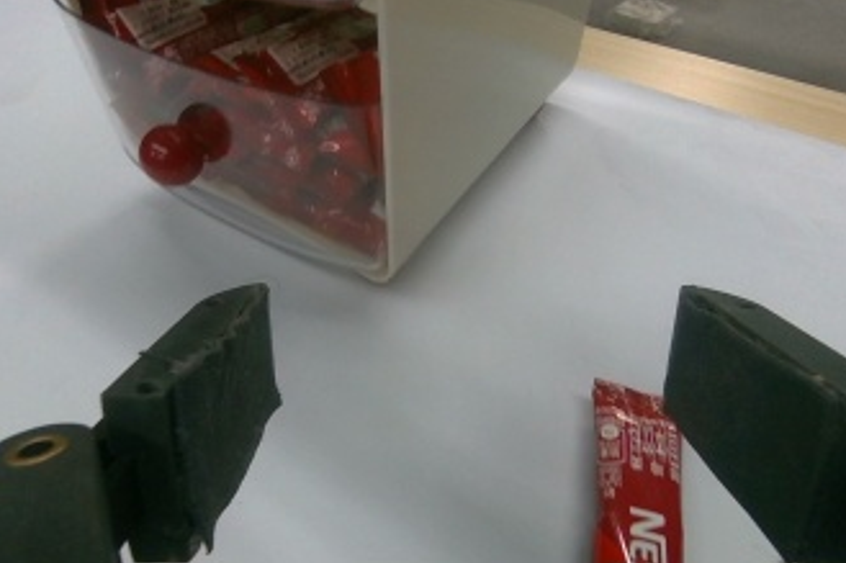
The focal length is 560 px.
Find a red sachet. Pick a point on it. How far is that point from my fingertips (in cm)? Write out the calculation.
Where the fingertips would meet: at (462, 310), depth ≈ 11.2 cm
Red sachet: at (639, 497), depth ≈ 13.8 cm
Forward = object depth − fingertip depth = 13.8 − 11.2 = 2.6 cm
Right of the fingertips ≈ 4.6 cm
Down from the fingertips ≈ 4.8 cm
Straight-line distance = √(forward² + right² + down²) = √(2.6² + 4.6² + 4.8²) = 7.1 cm
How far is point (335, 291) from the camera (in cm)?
19.9
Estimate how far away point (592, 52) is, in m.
0.354
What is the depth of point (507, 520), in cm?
14.9
